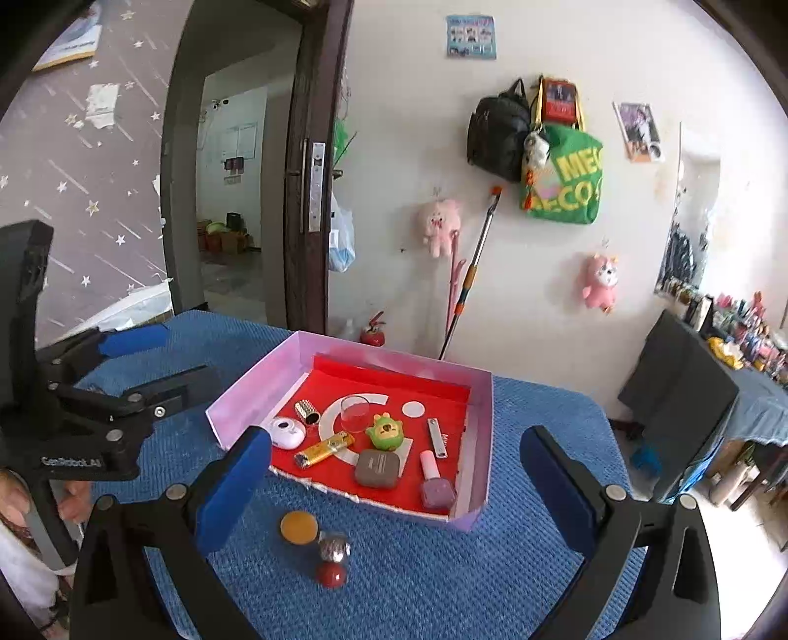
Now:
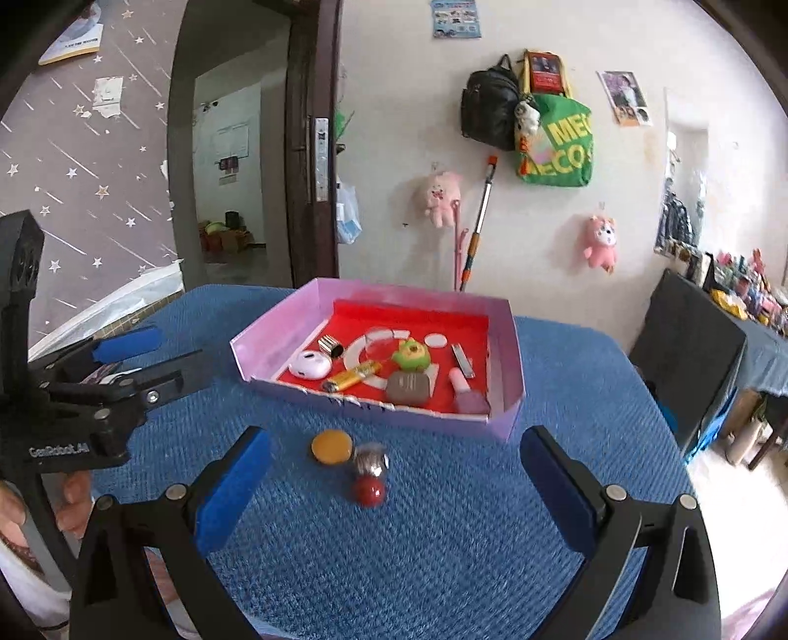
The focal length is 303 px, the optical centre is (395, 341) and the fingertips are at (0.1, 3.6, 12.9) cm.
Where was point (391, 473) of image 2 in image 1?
[353, 556]
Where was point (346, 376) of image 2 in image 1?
[318, 450]
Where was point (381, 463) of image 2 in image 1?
[343, 550]
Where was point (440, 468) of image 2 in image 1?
[399, 555]
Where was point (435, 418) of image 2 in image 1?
[397, 513]
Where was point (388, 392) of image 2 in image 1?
[357, 473]
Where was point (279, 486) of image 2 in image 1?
[251, 557]
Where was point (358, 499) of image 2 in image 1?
[321, 580]
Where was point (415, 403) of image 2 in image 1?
[382, 489]
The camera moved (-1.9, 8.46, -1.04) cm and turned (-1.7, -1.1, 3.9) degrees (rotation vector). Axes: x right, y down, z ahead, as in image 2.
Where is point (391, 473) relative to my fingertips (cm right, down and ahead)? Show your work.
Match in image 1: (353, 556)
Lens distortion: too large to triangulate
Depth by eye ≈ 25.4 cm
Right of the camera ≈ -0.3 cm
Down from the camera ≈ 11.8 cm
Offset = (right, down, depth) - fingertips = (-0.3, 11.8, 25.4) - (0.1, 3.6, 12.9) = (-0.4, 8.2, 12.5) cm
If I closed now, would that point be between the fingertips? no
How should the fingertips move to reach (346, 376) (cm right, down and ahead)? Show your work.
Match in image 1: (318, 450)
Lens distortion: too large to triangulate
Depth by eye ≈ 35.3 cm
Right of the camera = (x - centre x) · depth / focal length = (346 - 395) · 35.3 / 303 = -5.7 cm
Down from the camera = (y - centre y) · depth / focal length = (376 - 341) · 35.3 / 303 = 4.1 cm
Offset = (right, down, depth) - fingertips = (-5.7, 4.1, 35.3) - (0.1, 3.6, 12.9) = (-5.8, 0.5, 22.4) cm
If I closed now, would that point be between the fingertips? no
